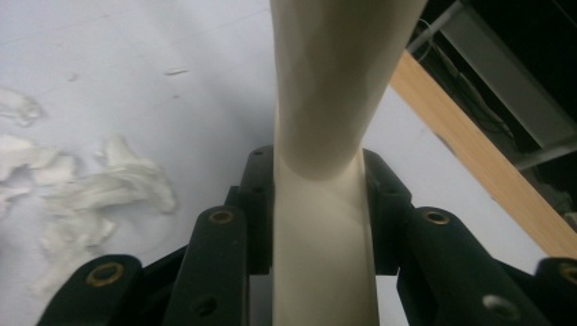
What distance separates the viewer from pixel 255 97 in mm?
181

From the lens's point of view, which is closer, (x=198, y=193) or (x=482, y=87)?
(x=198, y=193)

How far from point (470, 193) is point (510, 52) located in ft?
4.35

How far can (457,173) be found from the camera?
23.4cm

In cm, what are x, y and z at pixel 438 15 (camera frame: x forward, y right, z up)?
(127.5, 65.9, 64.7)

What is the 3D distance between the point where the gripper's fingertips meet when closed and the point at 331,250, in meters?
0.04

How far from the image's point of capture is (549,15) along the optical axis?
3.489ft

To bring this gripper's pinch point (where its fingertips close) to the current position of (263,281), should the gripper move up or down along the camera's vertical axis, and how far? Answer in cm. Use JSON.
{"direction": "down", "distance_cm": 4.7}

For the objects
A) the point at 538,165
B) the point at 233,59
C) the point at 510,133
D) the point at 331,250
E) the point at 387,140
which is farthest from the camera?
the point at 510,133

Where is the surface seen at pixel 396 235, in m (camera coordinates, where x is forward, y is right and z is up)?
(0.081, 0.030, -0.020)

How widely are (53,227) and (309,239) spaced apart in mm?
102

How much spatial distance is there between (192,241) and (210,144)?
0.315 feet

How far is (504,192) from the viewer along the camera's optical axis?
0.28 m

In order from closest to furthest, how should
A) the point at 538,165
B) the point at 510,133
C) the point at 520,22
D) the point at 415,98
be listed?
the point at 415,98 → the point at 520,22 → the point at 538,165 → the point at 510,133

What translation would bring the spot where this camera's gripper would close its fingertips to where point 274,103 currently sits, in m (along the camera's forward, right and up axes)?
(0.072, -0.017, 0.046)

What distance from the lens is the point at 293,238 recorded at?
83 mm

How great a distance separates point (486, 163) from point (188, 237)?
286 mm

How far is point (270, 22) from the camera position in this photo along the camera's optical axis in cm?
21.4

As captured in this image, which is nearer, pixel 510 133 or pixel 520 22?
pixel 520 22

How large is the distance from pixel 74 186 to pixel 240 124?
0.08 m

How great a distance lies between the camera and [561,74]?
1.13 meters

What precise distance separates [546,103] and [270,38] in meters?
1.48

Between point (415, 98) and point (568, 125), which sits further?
point (568, 125)

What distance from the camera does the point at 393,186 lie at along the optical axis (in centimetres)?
8.3

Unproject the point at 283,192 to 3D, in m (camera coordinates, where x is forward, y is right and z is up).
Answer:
(0.091, -0.001, -0.009)

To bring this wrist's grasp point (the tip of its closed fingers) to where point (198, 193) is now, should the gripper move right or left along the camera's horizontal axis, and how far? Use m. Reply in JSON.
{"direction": "left", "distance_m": 0.052}

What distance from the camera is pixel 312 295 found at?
0.07m
